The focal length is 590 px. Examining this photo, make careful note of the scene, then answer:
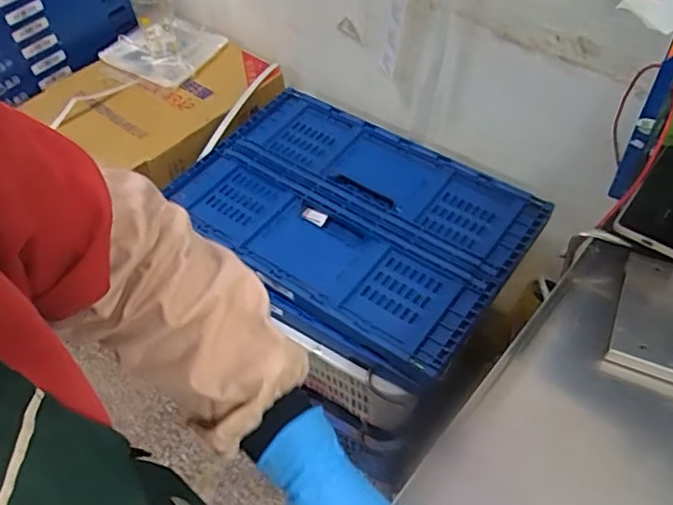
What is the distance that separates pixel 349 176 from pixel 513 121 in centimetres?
30.4

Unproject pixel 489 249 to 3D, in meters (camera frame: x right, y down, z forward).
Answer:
(0.252, -0.005, 0.965)

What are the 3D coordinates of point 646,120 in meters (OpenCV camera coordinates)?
(0.330, -0.141, 0.623)

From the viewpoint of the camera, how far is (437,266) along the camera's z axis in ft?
3.09

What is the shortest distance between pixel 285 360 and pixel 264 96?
906mm

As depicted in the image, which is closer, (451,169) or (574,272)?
(574,272)

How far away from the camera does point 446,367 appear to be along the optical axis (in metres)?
0.83

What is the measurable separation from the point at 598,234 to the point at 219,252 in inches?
17.27

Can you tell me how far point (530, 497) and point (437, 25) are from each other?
75.7cm

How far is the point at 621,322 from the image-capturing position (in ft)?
2.03

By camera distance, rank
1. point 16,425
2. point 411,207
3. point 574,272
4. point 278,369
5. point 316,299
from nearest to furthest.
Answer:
point 16,425 → point 278,369 → point 574,272 → point 316,299 → point 411,207

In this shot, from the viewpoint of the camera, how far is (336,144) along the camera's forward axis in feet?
3.71

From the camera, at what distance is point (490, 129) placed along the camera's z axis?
3.425ft

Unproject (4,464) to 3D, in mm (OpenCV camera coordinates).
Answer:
(-141, 90, 249)

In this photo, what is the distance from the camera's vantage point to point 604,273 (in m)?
0.71

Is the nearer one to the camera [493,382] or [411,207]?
[493,382]

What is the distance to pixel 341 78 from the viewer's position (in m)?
1.20

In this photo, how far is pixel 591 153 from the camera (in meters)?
0.94

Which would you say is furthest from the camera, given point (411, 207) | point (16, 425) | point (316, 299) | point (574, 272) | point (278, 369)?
point (411, 207)

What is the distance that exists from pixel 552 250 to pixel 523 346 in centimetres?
52.5

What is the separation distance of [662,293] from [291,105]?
77.4 cm

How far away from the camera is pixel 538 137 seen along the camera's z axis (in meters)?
0.99
